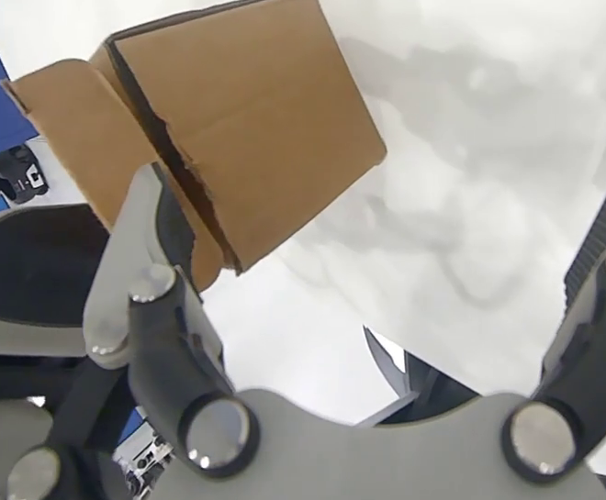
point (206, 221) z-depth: 5.8 inches.
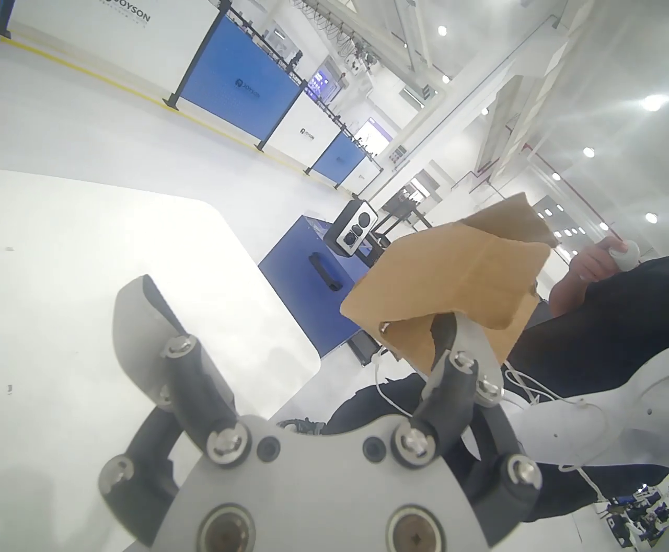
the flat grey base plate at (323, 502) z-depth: 1.9 inches.
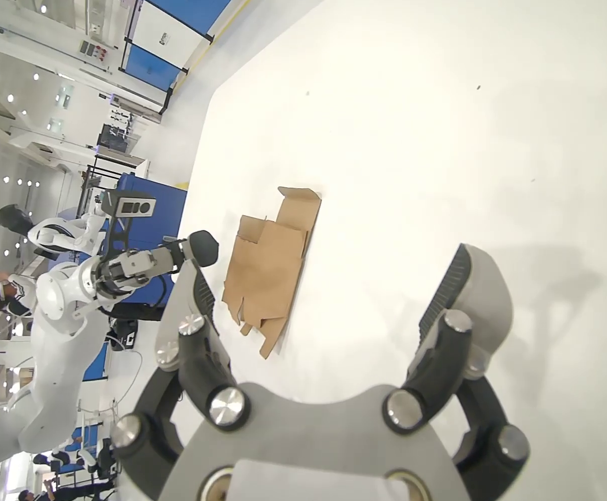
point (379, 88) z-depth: 10.5 inches.
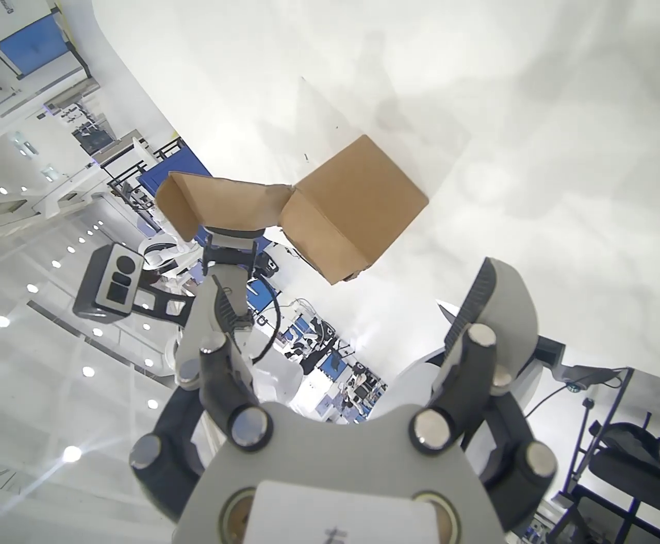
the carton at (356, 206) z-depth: 7.3 inches.
